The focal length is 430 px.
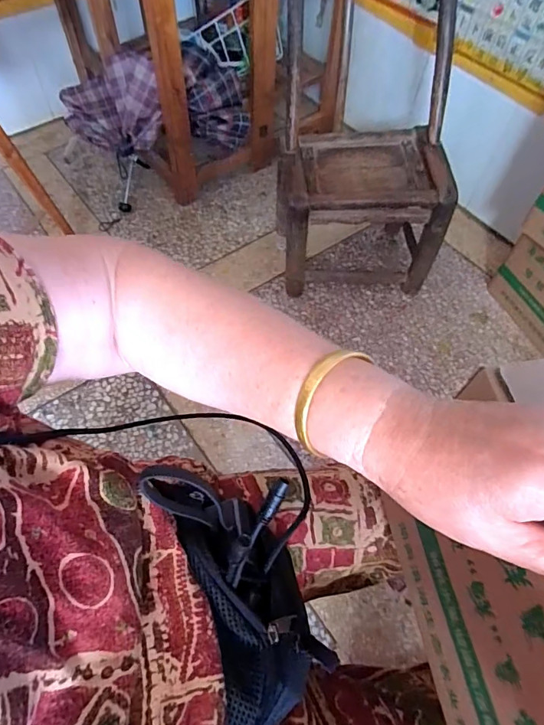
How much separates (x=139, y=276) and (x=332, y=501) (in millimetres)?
303

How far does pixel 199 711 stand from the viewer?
0.251 metres

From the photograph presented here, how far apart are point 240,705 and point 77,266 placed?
30.7 cm

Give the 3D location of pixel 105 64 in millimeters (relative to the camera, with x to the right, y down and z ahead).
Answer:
(-443, -761, 1192)

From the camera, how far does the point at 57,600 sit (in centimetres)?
20.9

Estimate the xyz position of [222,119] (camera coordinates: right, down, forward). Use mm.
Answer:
(-143, -639, 1237)

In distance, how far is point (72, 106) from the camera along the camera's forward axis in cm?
127.0

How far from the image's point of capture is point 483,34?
1187 millimetres

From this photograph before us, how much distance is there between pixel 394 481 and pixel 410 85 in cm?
160.4

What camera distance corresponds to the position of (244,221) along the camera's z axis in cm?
142.4

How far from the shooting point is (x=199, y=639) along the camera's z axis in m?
0.269

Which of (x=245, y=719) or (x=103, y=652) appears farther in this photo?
(x=245, y=719)

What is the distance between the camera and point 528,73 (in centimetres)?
114.5

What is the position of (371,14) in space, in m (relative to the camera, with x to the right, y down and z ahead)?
(0.257, -0.925, 1.301)

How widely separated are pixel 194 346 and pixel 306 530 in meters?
0.270

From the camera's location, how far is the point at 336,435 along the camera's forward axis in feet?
0.727

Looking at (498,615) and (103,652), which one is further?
(498,615)

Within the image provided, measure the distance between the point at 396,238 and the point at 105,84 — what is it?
0.925 m

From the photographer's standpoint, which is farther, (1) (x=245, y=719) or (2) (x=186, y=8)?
(2) (x=186, y=8)

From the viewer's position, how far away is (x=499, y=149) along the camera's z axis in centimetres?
130.6

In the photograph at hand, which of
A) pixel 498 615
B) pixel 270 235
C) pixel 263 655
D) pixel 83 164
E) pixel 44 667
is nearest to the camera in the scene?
pixel 44 667

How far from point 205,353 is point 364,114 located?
1.630 metres

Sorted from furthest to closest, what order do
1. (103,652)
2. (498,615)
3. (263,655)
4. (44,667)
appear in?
(263,655) > (498,615) > (103,652) > (44,667)
